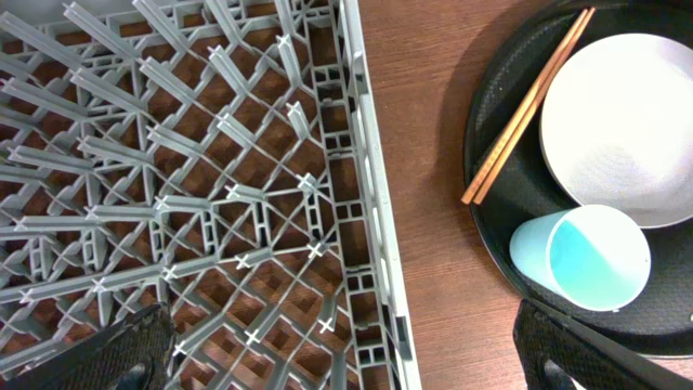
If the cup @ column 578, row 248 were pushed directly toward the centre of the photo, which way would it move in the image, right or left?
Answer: Left
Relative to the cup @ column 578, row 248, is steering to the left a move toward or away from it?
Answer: Away from
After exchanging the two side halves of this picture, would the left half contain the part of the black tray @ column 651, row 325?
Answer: Yes
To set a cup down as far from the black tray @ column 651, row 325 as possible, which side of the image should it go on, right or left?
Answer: Left
